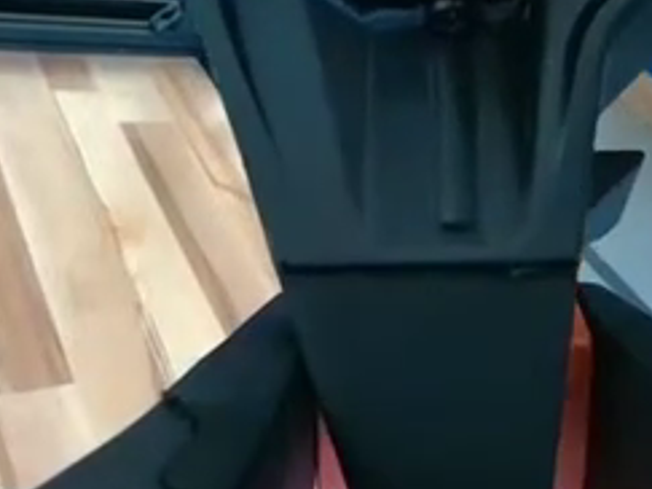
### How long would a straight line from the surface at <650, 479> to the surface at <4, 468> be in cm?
36.7 centimeters

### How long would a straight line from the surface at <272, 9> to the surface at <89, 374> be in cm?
38.4 centimeters

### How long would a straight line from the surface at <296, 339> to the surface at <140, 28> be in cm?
65.4 centimeters

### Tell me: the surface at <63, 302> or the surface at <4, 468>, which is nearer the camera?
the surface at <4, 468>

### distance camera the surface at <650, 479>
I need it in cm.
7.8 centimeters

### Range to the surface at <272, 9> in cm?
9.0 centimeters

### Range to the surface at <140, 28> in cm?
69.9 centimeters

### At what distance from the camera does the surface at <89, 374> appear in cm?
44.7 centimeters

